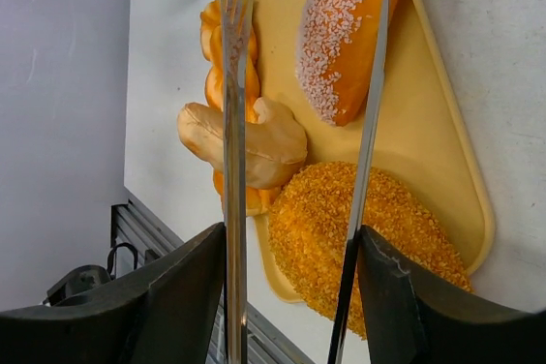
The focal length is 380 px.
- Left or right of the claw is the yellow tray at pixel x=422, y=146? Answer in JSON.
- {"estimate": "right"}
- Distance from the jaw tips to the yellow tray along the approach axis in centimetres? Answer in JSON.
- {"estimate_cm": 8.8}
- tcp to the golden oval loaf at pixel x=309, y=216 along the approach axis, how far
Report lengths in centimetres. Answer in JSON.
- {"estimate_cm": 4.5}
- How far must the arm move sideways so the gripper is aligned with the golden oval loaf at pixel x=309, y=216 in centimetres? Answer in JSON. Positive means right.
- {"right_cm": 0.7}
